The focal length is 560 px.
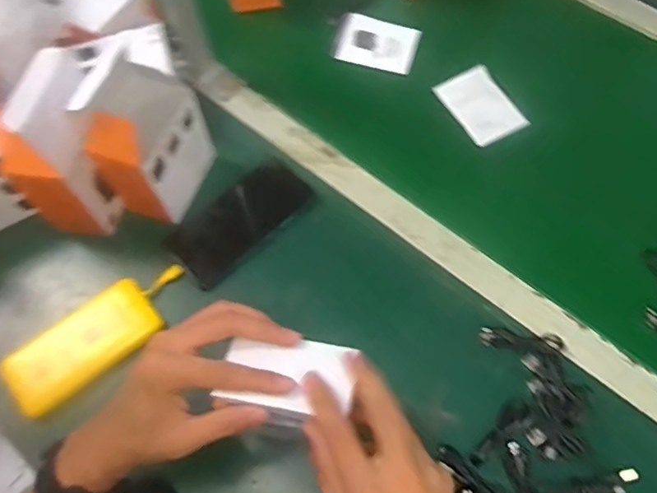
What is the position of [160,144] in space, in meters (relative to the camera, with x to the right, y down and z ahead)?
(-0.153, -0.093, 0.518)

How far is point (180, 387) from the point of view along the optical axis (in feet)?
1.263

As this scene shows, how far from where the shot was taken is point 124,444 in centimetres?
39.4

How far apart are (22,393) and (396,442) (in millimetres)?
356

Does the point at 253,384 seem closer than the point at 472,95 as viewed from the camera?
Yes

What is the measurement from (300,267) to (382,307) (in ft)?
0.307

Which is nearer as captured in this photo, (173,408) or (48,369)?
(173,408)

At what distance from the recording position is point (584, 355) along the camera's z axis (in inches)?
20.23

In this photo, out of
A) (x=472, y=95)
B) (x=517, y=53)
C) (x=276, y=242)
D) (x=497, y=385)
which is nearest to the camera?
(x=497, y=385)

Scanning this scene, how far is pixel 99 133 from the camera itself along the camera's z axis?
1.649 feet

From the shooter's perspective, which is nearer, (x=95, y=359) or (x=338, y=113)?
(x=95, y=359)

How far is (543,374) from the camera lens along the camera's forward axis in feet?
1.668

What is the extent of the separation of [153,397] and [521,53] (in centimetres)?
68.5

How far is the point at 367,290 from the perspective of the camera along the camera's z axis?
1.869 feet

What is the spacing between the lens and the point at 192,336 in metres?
0.407

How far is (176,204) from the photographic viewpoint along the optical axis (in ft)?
1.915

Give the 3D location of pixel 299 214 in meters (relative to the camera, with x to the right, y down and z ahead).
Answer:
(-0.030, -0.034, 0.590)

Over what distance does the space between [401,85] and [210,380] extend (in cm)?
56.5

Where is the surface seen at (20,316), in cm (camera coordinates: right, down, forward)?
(-30.1, 6.9, 55.9)

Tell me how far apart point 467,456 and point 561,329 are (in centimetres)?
15.1

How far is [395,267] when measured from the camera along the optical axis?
1.866ft

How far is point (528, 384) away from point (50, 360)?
444mm

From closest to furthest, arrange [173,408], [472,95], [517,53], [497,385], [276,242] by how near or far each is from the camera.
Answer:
[173,408] → [497,385] → [276,242] → [472,95] → [517,53]
